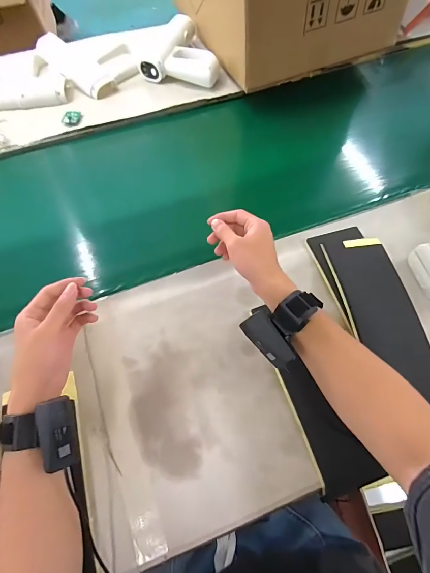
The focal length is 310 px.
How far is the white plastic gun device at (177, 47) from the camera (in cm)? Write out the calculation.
Edge pixels: (138, 65), (220, 66)
Actual span ≈ 19.7 cm
Apparent span = √((220 − 138)² + (66 − 65)²) = 82 px
Depth = focal length × actual span ÷ apparent span = 310 × 19.7 ÷ 82 = 74.5 cm
